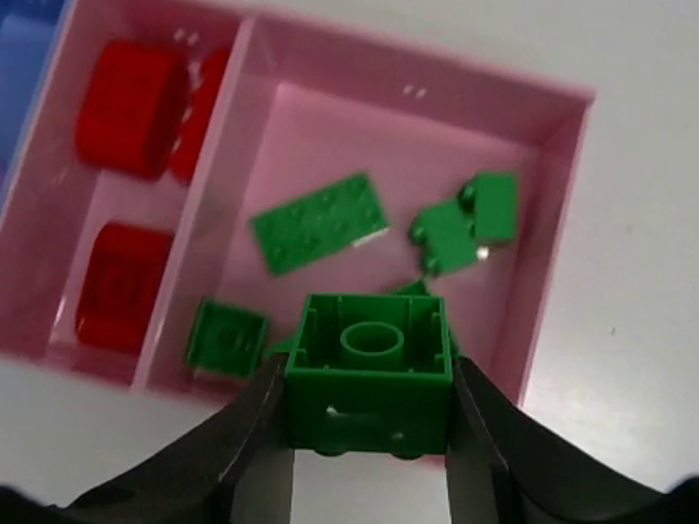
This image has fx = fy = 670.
From the camera's view, which side of the green brick at <309, 229> should I push, left or right, to slide it toward the red plastic brick at <128, 255>?
right
If a sideways scanning beam hits the green brick at <309, 229> after the red plastic brick at <128, 255>, is it travelling toward the left or right?
right
